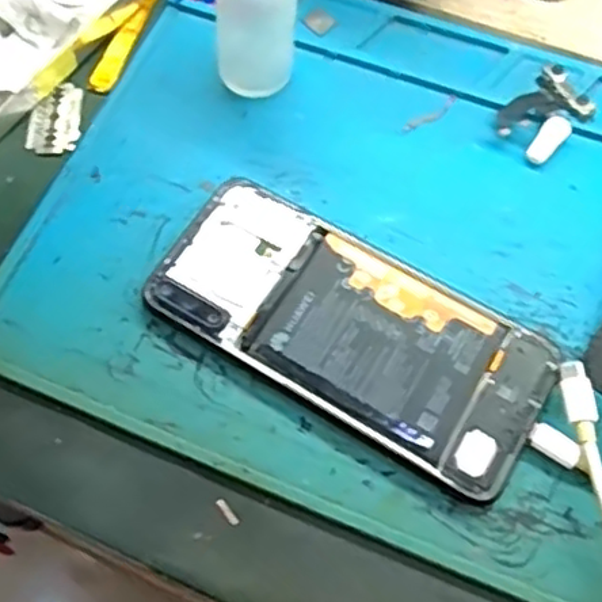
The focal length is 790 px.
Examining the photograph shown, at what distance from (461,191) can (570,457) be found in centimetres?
12.4

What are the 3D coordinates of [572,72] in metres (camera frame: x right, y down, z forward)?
(0.128, -0.109, 0.385)

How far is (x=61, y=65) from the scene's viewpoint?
361mm

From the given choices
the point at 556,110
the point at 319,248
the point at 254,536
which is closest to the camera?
the point at 254,536

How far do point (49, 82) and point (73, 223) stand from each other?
0.077m

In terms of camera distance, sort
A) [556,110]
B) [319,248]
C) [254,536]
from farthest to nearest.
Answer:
[556,110] → [319,248] → [254,536]

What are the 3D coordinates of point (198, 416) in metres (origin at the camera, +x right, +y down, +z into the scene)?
(-0.040, 0.045, 0.306)

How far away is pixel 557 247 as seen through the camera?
35.0cm

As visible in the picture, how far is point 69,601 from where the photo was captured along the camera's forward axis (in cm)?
98.0

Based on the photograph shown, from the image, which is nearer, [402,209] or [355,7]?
[402,209]

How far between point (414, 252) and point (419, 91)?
0.283 ft

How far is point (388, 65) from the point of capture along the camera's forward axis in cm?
38.4

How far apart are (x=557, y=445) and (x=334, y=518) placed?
87 millimetres

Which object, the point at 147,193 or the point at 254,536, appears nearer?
the point at 254,536

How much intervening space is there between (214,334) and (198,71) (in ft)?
0.466

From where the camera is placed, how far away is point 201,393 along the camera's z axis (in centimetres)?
31.0

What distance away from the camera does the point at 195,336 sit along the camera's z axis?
319 mm

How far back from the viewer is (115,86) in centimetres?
37.1

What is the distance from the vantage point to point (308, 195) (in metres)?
0.352

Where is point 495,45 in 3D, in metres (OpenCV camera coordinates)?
(0.096, -0.127, 0.397)

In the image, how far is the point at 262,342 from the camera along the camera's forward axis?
31.4cm

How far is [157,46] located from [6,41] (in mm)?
76
